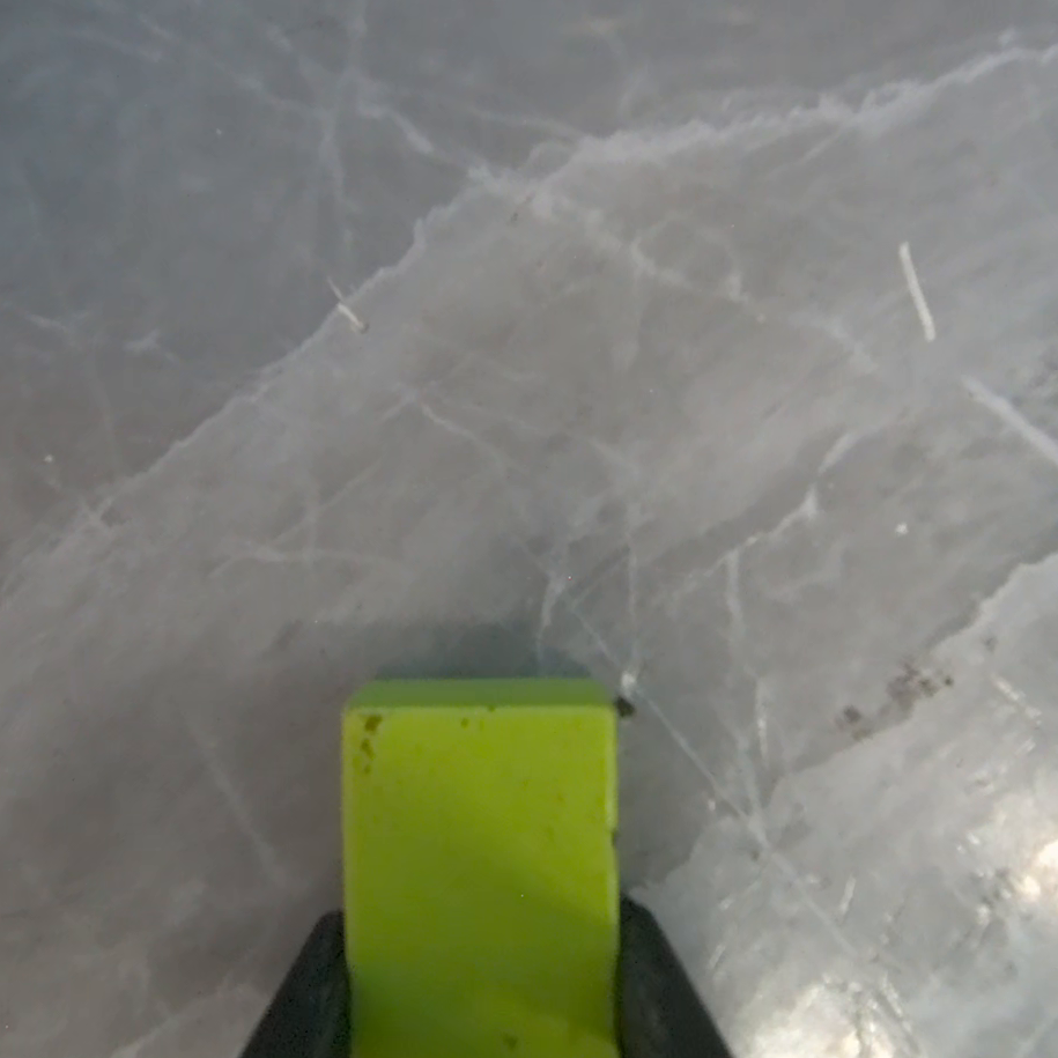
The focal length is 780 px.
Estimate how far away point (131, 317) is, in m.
0.10
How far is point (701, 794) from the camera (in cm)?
9.9
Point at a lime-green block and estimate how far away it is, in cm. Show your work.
Location: (478, 766)
Endpoints: (347, 953), (617, 949)
Size in the image = √((617 - 347)² + (953 - 949)²) = 270 px
Physical size ≈ 2.9 cm
Distance from the camera = focal length · physical size / size in the image = 780 · 2.9 / 270 = 8.4 cm
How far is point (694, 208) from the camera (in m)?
0.10
